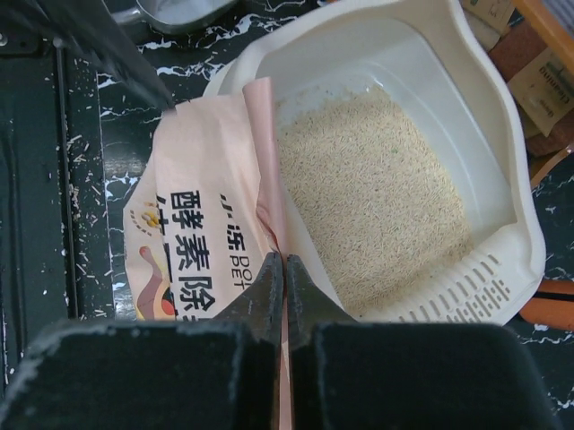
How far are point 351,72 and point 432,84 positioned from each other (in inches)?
3.99

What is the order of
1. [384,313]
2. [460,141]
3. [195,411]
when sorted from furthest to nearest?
[460,141], [384,313], [195,411]

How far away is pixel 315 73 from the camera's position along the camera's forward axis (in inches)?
16.92

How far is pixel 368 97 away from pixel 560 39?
0.646 ft

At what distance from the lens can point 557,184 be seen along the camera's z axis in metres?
0.49

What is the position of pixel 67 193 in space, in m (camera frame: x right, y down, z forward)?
(-0.246, -0.029, 0.385)

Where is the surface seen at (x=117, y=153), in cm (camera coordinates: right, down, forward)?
(-19.4, -7.3, 39.0)

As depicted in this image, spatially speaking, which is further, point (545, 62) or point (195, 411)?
point (545, 62)

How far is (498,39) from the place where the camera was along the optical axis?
416mm

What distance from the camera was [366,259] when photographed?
0.41 m

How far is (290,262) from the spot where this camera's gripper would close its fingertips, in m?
0.02

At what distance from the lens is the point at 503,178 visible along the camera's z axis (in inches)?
14.59

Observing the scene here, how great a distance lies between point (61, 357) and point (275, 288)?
0.07 m

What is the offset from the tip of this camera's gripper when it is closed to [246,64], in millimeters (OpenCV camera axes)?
(-31, -132, 108)

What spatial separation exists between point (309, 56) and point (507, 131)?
0.22 meters

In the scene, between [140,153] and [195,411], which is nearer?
[195,411]

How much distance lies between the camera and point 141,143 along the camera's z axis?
396 millimetres

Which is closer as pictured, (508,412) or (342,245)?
(508,412)

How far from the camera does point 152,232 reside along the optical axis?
284 mm

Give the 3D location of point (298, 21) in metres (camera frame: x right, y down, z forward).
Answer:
(0.006, -0.162, 0.286)

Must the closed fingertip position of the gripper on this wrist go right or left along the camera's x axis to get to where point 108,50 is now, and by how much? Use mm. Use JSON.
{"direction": "left", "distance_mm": 56}

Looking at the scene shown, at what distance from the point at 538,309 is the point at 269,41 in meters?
0.42

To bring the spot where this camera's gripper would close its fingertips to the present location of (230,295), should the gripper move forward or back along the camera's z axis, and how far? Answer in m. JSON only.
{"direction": "forward", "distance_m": 0.058}

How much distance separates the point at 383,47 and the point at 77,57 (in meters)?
0.36

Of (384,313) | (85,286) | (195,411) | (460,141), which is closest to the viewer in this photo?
(195,411)

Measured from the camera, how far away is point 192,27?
1.322 ft

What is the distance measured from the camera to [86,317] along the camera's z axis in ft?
1.24
